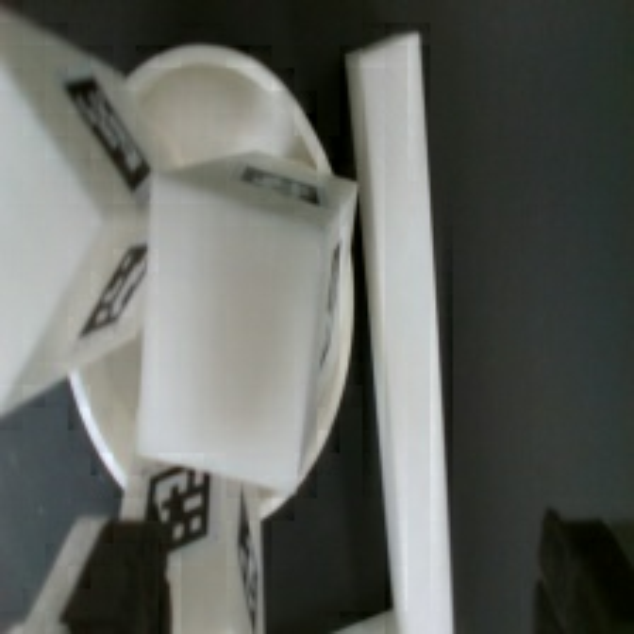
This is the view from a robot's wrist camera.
**Can you tell how far pixel column 210, row 131 is from the camera in cm?**
17.1 centimeters.

**How far is pixel column 91, row 176 located from pixel column 397, row 440 in cm?**
12.0 centimeters.

**Next, the distance between pixel column 476, row 208 and pixel column 210, row 131. Answer in cm.**
11.2 centimeters.

**Now determine: pixel column 476, row 208 or pixel column 154, row 488, which is farther from the camera?**
Pixel column 476, row 208.

**How do pixel column 315, row 244 and pixel column 397, row 440 compare, which is closer to the camera?**
Pixel column 315, row 244.

**What depth would a depth sensor at the camera report for pixel column 111, row 389 in cm?**
17.3 centimeters.

**How far is pixel column 111, row 389 to pixel column 154, row 488 in cm?**
4.7 centimeters.

